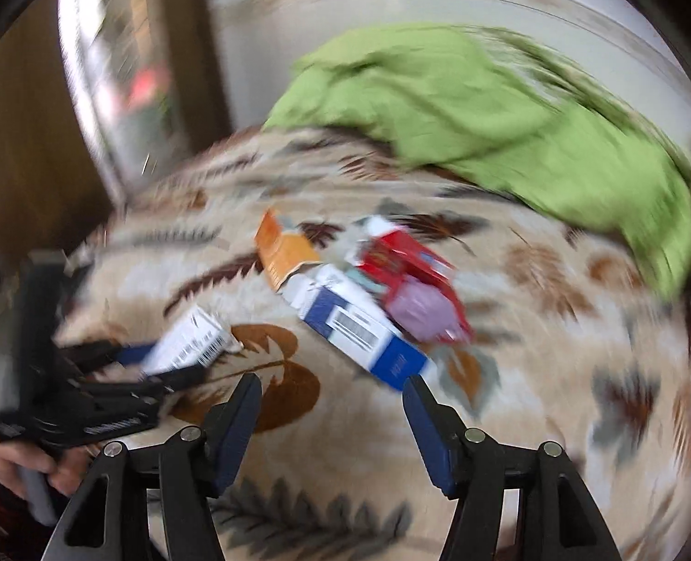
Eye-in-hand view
Operator: Depth check: is the point at 342,308 in front of the point at 443,236 from the camera's point of view? Reply YES or NO.
Robot: YES.
Operator: Report the depth value at the point at 457,266. Measure in millimetres. Number only.
Robot: 317
Operator: The point at 485,384 or the point at 451,429: which one is farther away from the camera?
Robot: point at 485,384
Operator: What's the depth of the point at 289,303 in this frame? Measure in millimetres. Number only.
Robot: 275
Operator: camera to the point at 114,170 distance pls
Measure in millimetres. Number only.
Robot: 663
Operator: Estimate the distance that separates the point at 485,384 and the point at 443,236. Measure in millimetres. Number only.
Robot: 207
